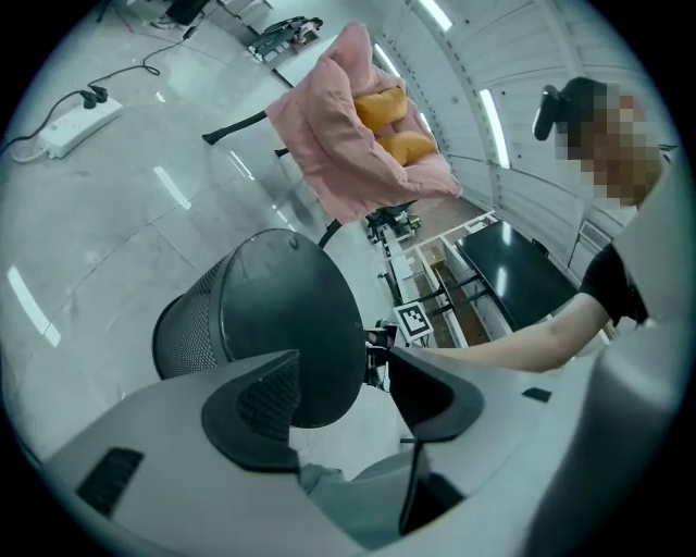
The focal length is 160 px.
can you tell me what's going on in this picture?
a fisheye view from a gripper shows a dark mesh bin just past its jaws, a pink padded seat with yellow cushions, and a person with a blurred face reaching in, all in a white-walled room with a shiny floor.
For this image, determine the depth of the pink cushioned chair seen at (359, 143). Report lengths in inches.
13.8 in
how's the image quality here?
bright but a bit soft, with heavy fisheye distortion
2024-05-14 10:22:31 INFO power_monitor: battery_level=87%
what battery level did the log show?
87%
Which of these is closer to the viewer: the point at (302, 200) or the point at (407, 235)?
The point at (302, 200)
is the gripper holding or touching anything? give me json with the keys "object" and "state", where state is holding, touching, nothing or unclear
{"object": "dark mesh bin", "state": "unclear"}
